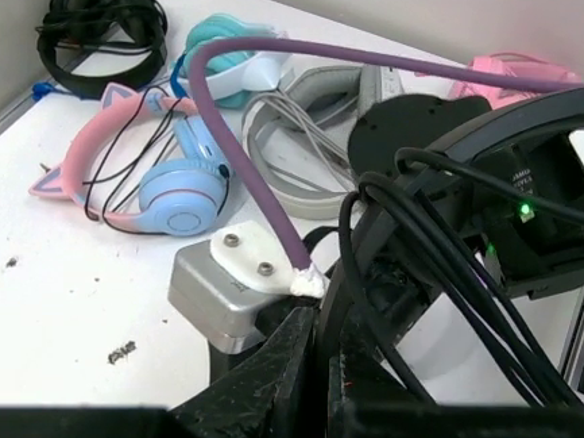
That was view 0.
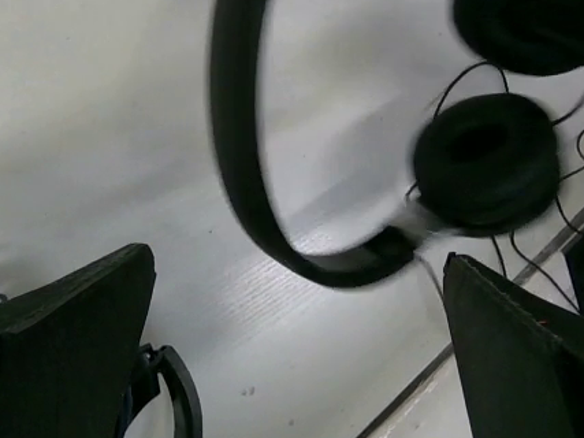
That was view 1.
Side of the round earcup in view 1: right.
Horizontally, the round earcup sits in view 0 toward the left.
